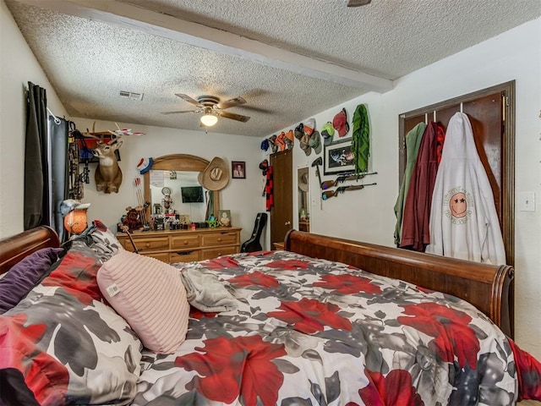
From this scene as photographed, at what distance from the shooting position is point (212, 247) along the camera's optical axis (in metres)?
4.21

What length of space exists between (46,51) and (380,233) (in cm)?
323

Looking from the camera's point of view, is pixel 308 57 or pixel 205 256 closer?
pixel 308 57

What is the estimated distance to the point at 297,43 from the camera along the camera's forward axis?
6.73 ft

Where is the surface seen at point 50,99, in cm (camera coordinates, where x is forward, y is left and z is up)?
(256, 202, 95)

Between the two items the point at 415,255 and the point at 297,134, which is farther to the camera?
the point at 297,134

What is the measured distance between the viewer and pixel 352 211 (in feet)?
10.5

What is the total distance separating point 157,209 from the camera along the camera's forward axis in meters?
4.25

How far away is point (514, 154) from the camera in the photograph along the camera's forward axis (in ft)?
6.17

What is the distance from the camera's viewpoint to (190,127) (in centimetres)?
426

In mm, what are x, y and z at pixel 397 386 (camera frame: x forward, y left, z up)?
(975, -444, -638)

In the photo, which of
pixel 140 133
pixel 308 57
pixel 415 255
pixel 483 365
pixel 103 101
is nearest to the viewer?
pixel 483 365

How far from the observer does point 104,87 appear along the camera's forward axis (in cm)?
273

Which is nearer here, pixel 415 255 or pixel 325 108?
pixel 415 255

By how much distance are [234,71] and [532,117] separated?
2.19 meters

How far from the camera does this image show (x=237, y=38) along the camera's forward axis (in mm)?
1940

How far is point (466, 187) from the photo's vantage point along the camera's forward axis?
6.71 feet

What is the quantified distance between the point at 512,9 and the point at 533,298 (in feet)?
5.92

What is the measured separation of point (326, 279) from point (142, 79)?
235 centimetres

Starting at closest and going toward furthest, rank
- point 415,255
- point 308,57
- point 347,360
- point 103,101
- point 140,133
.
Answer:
1. point 347,360
2. point 415,255
3. point 308,57
4. point 103,101
5. point 140,133

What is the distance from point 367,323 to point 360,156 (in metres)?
2.15

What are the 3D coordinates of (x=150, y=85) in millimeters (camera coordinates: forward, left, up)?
(2703, 1157, 1133)

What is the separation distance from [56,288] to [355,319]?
3.64 feet
